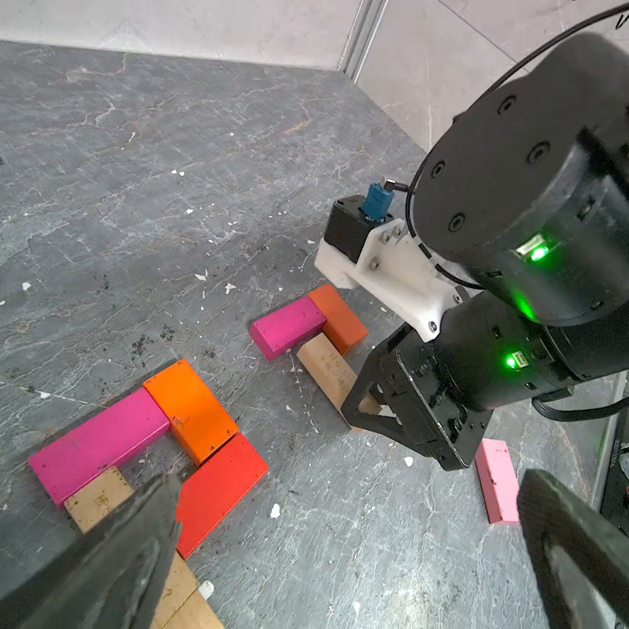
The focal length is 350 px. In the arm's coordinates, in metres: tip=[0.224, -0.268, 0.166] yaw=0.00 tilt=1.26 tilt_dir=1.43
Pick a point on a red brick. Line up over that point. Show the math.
Red brick: at (219, 492)
Spot straight below the gripper: (245, 580)
Gap right in the picture ≈ -0.025 m
Gap up in the picture ≈ 0.035 m
Picture right, in the arm's axes = (cos(yaw), sin(yaw)) = (cos(0.00), sin(0.00)) = (1.000, 0.000)
Picture up, in the arm's axes = (-sin(yaw), cos(yaw)) = (0.000, 1.000)
Move = gap right × picture right + gap up × picture up = -0.025 × (1.000, 0.000) + 0.035 × (0.000, 1.000) = (-0.025, 0.035) m
Target = tip + move = (0.224, -0.268) + (-0.025, 0.035) = (0.199, -0.233) m
Length of the move = √((-0.025)² + 0.035²) = 0.043 m
Lined up already (within 0.02 m)? 0.043 ≥ 0.02, so no
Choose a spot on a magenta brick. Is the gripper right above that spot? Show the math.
Magenta brick: at (99, 443)
Spot straight below the gripper: (245, 580)
Gap right in the picture ≈ -0.092 m
Gap up in the picture ≈ 0.050 m
Picture right, in the arm's axes = (cos(yaw), sin(yaw)) = (cos(0.00), sin(0.00)) = (1.000, 0.000)
Picture up, in the arm's axes = (-sin(yaw), cos(yaw)) = (0.000, 1.000)
Move = gap right × picture right + gap up × picture up = -0.092 × (1.000, 0.000) + 0.050 × (0.000, 1.000) = (-0.092, 0.050) m
Target = tip + move = (0.224, -0.268) + (-0.092, 0.050) = (0.132, -0.218) m
Length of the move = √((-0.092)² + 0.050²) = 0.105 m
Lined up (within 0.02 m)? 0.105 ≥ 0.02, so no
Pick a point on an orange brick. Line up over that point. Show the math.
Orange brick: at (192, 411)
Spot straight below the gripper: (245, 580)
Gap right in the picture ≈ -0.052 m
Gap up in the picture ≈ 0.075 m
Picture right, in the arm's axes = (cos(yaw), sin(yaw)) = (cos(0.00), sin(0.00)) = (1.000, 0.000)
Picture up, in the arm's axes = (-sin(yaw), cos(yaw)) = (0.000, 1.000)
Move = gap right × picture right + gap up × picture up = -0.052 × (1.000, 0.000) + 0.075 × (0.000, 1.000) = (-0.052, 0.075) m
Target = tip + move = (0.224, -0.268) + (-0.052, 0.075) = (0.172, -0.193) m
Length of the move = √((-0.052)² + 0.075²) = 0.091 m
Lined up already (within 0.02 m)? 0.091 ≥ 0.02, so no
